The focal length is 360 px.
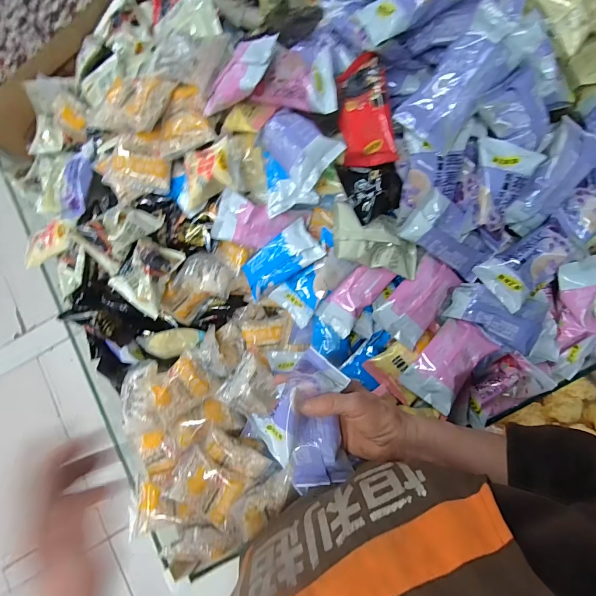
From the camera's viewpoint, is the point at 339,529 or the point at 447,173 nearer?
the point at 339,529

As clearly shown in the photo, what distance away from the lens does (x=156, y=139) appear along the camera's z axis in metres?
0.48

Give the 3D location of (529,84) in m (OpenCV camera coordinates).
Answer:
(0.222, -0.205, 0.349)

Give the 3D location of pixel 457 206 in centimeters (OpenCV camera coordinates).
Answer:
(18.8, -10.8, 42.7)

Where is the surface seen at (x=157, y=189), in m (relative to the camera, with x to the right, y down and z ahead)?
(-0.189, -0.146, 0.484)

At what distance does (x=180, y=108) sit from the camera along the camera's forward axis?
0.46 metres

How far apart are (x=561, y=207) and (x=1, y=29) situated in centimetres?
100.4

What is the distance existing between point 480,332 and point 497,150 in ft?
0.69

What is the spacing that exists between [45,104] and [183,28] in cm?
29.1

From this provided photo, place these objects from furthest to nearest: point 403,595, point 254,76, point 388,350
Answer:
1. point 388,350
2. point 254,76
3. point 403,595

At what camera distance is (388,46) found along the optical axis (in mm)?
341

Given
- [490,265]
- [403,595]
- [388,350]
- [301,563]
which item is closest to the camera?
[403,595]

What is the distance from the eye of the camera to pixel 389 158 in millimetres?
385

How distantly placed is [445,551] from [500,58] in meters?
0.41

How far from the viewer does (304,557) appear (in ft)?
0.92

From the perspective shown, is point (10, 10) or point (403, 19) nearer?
point (403, 19)

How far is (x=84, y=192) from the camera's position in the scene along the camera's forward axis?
1.758 ft

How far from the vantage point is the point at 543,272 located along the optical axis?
0.42 meters

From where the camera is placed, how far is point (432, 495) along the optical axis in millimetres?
269

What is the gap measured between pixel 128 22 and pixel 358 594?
2.342 ft

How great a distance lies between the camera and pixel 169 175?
486 mm

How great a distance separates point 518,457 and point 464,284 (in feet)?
0.67
